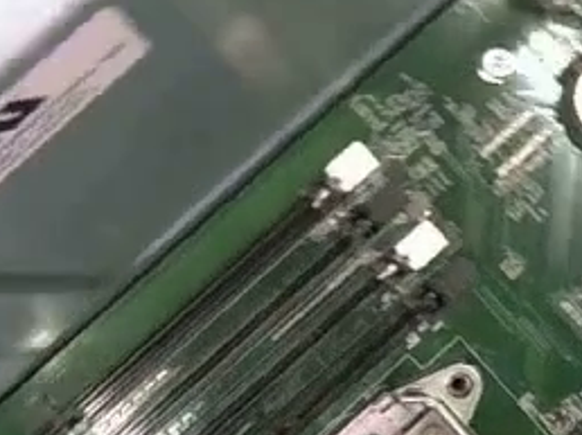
Prompt: Who's closer to the camera, point (113, 242) or point (488, 233)?
Response: Point (113, 242).

Prompt: I want to know how far point (100, 271) is from the camera. (in centimeters)
Response: 17.1cm.

Prompt: Which is the more distant of point (120, 348) and point (34, 185)?
Response: Point (120, 348), by depth.

